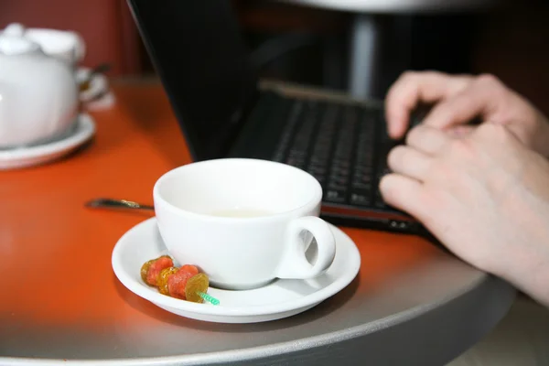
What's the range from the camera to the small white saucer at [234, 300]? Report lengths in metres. 0.602 m or so.
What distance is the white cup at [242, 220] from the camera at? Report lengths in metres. Its depth is about 0.582 m.
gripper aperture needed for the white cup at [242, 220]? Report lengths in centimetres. Best guess: 11.8 cm.
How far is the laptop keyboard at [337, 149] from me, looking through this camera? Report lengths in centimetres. It's about 81.4 cm away.
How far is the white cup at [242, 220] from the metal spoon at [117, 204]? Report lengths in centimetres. About 17.7 cm, straight-line.
